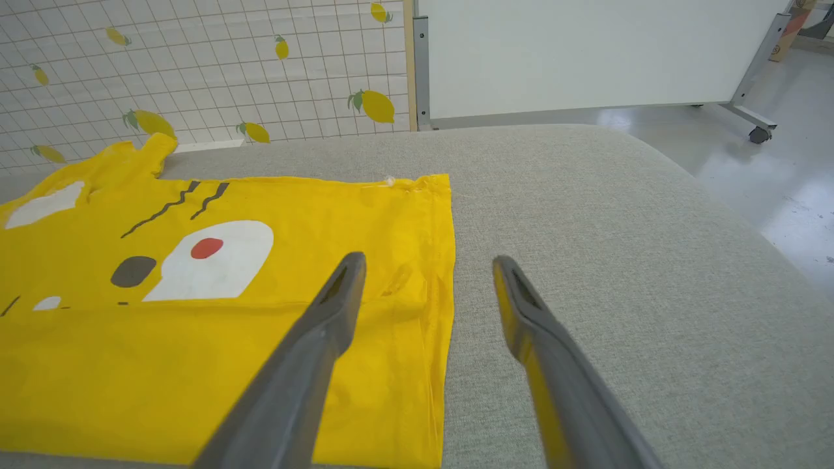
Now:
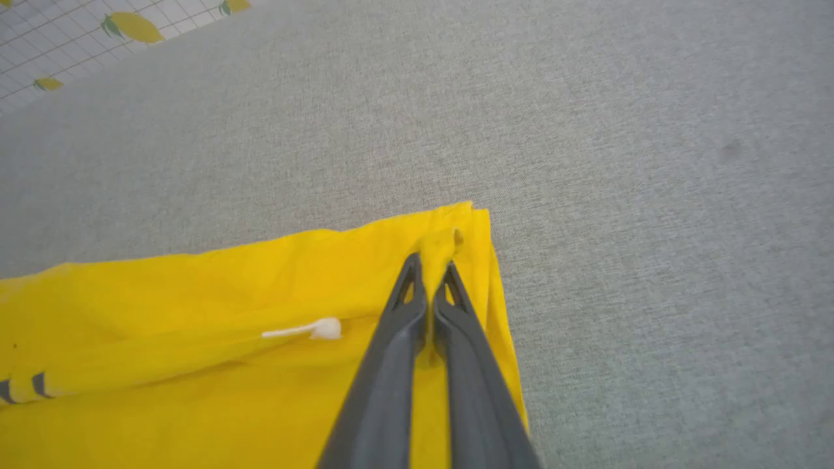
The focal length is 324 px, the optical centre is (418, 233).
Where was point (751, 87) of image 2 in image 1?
[647, 269]
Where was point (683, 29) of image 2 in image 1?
[598, 221]
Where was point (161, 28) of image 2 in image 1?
[178, 131]
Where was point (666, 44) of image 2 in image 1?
[586, 230]
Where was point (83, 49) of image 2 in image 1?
[95, 131]
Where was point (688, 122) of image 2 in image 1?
[603, 289]
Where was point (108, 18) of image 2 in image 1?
[131, 113]
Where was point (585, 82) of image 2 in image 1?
[530, 250]
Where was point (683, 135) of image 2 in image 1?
[599, 298]
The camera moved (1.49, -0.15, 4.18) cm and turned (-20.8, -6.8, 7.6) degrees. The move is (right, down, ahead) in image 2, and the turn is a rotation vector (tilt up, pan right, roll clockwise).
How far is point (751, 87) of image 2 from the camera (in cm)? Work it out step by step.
In image 1: (647, 269)
Lens distortion: too large to triangulate
Estimated depth ≈ 16.5 cm
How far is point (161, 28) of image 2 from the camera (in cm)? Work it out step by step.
In image 1: (178, 131)
Lens distortion: too large to triangulate
Estimated depth ≈ 72.7 cm
